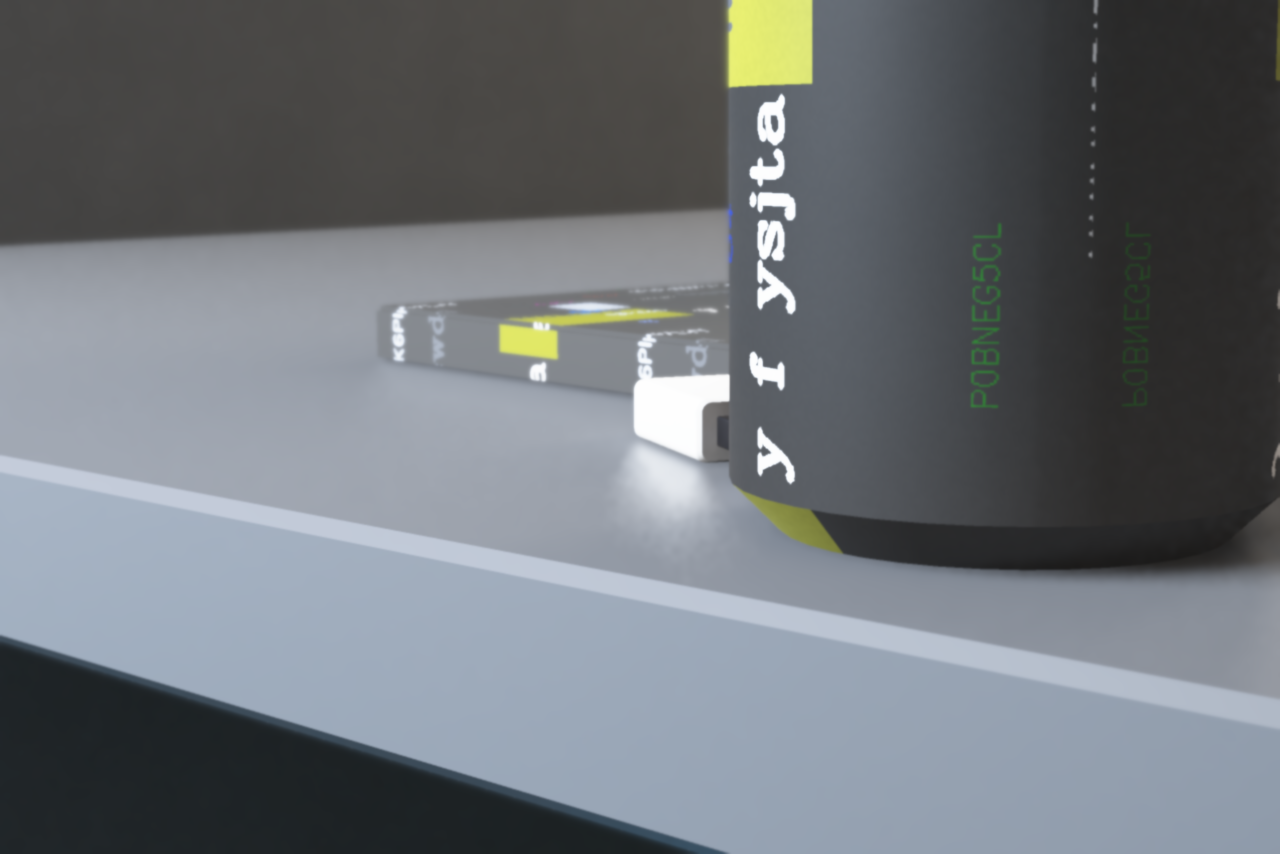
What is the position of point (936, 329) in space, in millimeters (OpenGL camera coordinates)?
(32, 10, -232)

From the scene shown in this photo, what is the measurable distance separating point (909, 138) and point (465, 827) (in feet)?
3.097

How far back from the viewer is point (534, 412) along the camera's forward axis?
0.374 meters

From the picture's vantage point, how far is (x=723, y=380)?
0.338 metres

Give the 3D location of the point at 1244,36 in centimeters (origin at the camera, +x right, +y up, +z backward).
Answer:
(6.5, 4.2, -23.3)

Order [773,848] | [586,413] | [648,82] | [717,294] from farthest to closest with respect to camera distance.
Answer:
[648,82]
[717,294]
[586,413]
[773,848]

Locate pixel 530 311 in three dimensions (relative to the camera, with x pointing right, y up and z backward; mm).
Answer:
(-22, 24, -443)

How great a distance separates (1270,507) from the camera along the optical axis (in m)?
0.278

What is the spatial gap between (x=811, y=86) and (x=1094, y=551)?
6.0 cm

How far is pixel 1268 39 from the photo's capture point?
23.6cm

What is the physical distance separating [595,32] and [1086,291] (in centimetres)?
94.6

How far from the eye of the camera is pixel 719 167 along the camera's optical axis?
1.233m

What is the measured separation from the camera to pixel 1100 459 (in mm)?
232

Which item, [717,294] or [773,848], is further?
[717,294]

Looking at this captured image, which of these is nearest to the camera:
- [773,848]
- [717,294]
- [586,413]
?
[773,848]

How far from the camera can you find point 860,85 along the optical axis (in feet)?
0.765

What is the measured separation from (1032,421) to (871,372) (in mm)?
18

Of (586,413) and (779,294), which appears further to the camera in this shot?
(586,413)

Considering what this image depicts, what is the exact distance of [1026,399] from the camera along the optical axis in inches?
9.10

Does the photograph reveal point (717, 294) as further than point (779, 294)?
Yes

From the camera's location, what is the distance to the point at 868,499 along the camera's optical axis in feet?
0.783

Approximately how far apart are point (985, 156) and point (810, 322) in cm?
2.8

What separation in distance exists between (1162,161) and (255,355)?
0.914 feet
